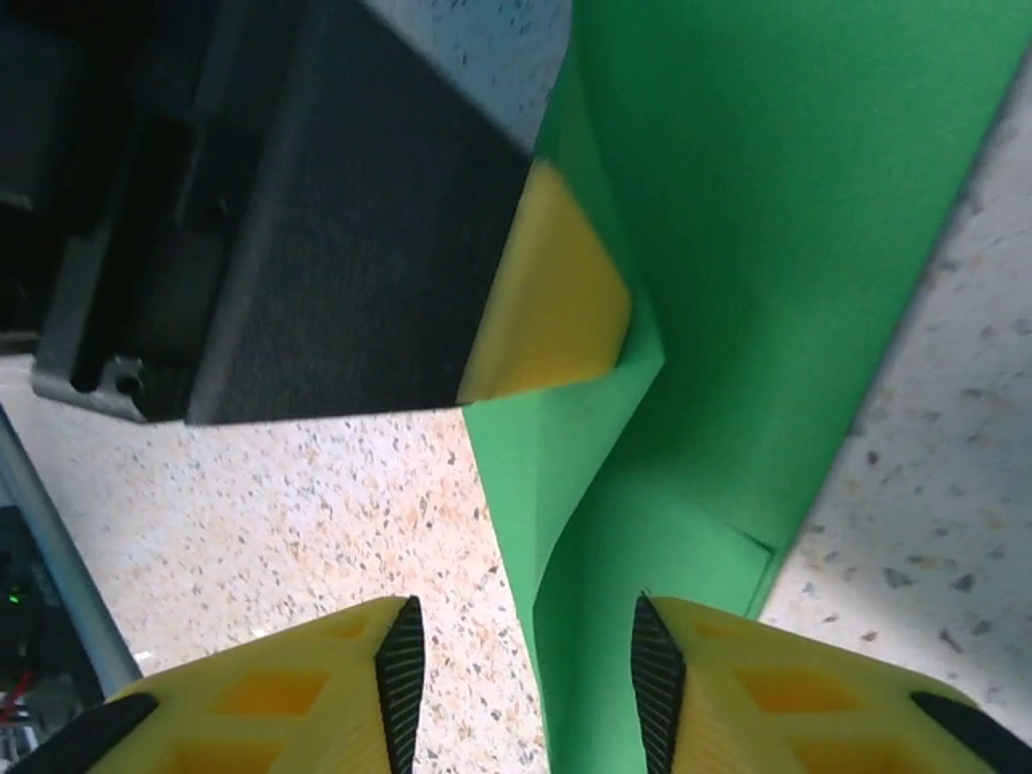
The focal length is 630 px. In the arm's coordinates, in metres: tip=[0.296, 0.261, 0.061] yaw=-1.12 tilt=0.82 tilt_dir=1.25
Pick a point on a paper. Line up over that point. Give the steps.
Paper: at (776, 242)
Going straight down, the gripper lands at: (676, 569)
Error right in the picture ≈ 0.024 m
Error up in the picture ≈ 0.066 m
Picture right, in the arm's axes = (cos(yaw), sin(yaw)) = (cos(-1.12), sin(-1.12)) = (0.436, -0.900)
Picture up, in the arm's axes = (-sin(yaw), cos(yaw)) = (0.900, 0.436)
Move = error right × picture right + error up × picture up = 0.024 × (0.436, -0.900) + 0.066 × (0.900, 0.436) = (0.070, 0.007) m
Goal = tip + move = (0.296, 0.261) + (0.070, 0.007) = (0.366, 0.268) m
Distance to move = √(0.070² + 0.007²) = 0.070 m
Lined up before moving (within 0.02 m)? 0.070 ≥ 0.02, so no
